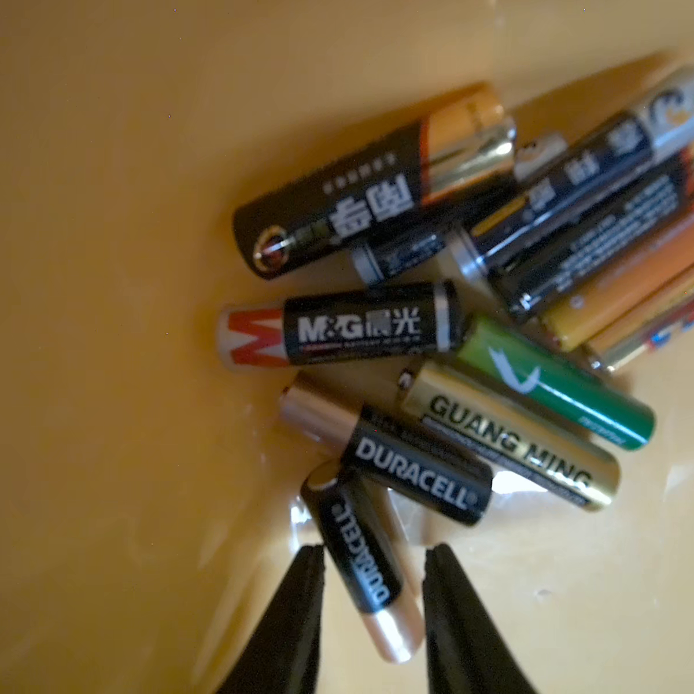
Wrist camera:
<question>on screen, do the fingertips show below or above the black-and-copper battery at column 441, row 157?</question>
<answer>below</answer>
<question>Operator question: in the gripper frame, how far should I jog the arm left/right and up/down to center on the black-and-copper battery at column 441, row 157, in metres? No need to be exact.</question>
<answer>0.01 metres to the right and 0.08 metres up</answer>
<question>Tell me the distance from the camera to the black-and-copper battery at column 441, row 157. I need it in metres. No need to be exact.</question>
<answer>approximately 0.06 metres</answer>
